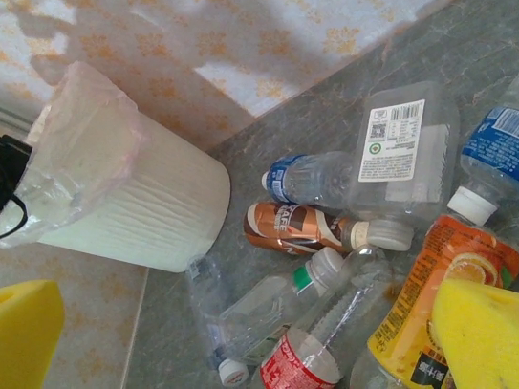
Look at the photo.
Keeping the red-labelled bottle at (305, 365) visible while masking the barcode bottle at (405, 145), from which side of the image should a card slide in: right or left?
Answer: right
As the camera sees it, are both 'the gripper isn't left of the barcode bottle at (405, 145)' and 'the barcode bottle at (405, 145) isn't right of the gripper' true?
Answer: no
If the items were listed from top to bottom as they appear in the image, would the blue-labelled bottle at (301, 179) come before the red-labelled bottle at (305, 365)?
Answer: yes
